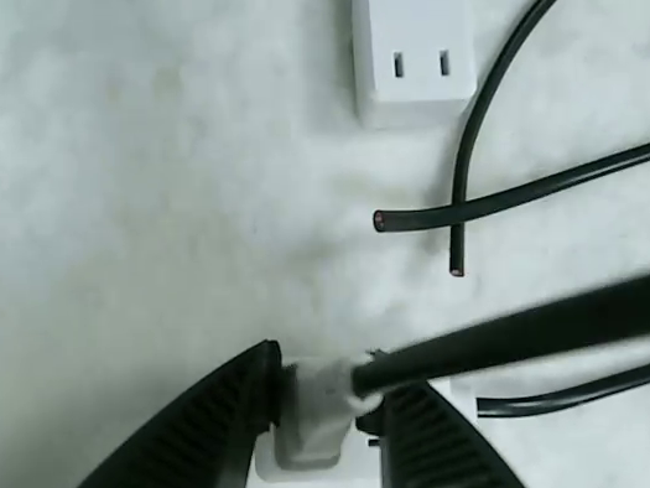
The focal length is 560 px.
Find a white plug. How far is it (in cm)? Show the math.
Pixel: (414, 43)
Edges: (356, 64), (473, 58)
Size in pixels = sqrt((473 - 356)**2 + (64 - 58)**2) = 117 px
Physical size ~ 3.1 cm
Depth = focal length * physical size / size in pixels = 560 * 3.1 / 117 = 14.8 cm
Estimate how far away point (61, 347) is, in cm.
15.5
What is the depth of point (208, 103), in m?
0.157
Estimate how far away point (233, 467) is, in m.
0.104
